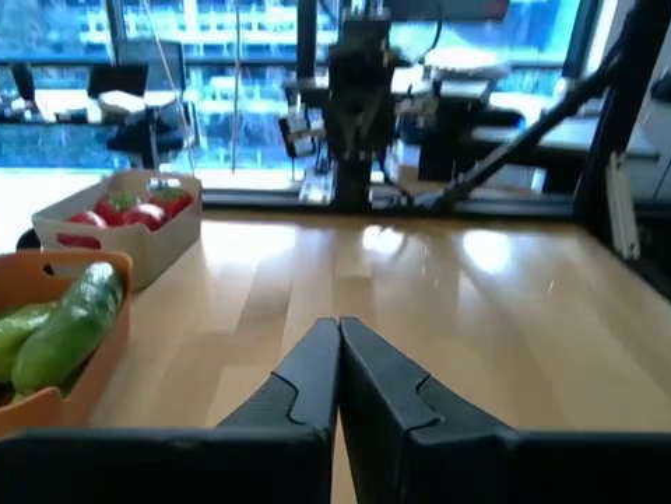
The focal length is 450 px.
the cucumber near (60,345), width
0.038 meters
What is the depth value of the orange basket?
0.424 meters
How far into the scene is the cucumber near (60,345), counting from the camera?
0.298 meters
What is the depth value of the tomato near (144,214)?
0.548 meters
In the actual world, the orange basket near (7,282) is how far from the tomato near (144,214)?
0.170 meters
